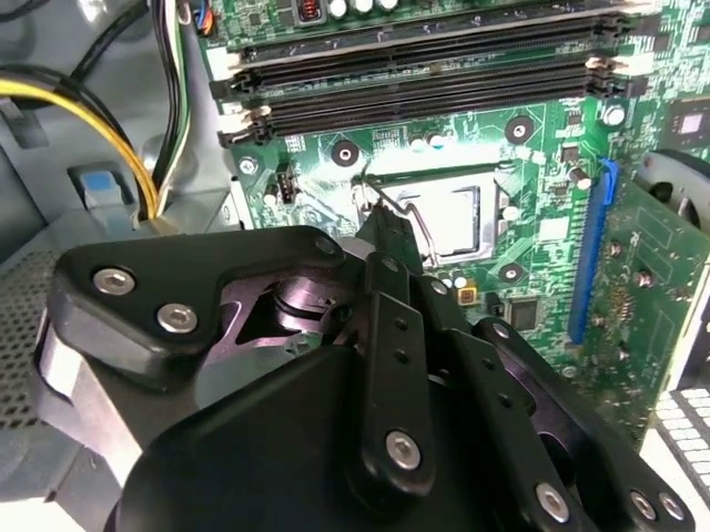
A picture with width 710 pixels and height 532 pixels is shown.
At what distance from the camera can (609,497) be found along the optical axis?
80mm

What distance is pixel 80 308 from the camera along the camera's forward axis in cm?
6.5

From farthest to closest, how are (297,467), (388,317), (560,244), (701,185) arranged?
1. (560,244)
2. (701,185)
3. (388,317)
4. (297,467)

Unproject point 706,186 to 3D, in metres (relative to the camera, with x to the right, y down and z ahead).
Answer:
(0.113, -0.025, 0.140)

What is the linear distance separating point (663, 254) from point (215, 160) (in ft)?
0.620

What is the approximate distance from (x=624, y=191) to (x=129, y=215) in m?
0.218

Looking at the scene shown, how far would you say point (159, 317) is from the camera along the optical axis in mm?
70

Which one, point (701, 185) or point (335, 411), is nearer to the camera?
point (335, 411)

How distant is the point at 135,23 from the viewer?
0.571ft

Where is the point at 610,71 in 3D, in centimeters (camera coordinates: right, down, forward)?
(9.4, -7.1, 16.0)

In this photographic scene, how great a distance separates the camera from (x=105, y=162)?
0.206m

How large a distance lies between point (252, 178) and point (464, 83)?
0.100 metres

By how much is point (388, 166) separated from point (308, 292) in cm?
10.3

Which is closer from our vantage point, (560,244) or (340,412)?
(340,412)

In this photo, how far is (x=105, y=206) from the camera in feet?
0.711

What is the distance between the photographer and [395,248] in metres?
0.140

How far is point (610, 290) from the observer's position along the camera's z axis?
0.199 m

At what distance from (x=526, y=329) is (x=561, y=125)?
114 mm

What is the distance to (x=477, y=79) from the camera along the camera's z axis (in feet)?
0.568

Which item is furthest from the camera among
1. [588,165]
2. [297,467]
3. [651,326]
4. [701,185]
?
[588,165]

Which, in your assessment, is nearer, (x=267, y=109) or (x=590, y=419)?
(x=590, y=419)

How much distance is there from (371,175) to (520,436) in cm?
14.2

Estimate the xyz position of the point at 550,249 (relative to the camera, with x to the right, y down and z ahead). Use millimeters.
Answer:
(99, -7, 220)
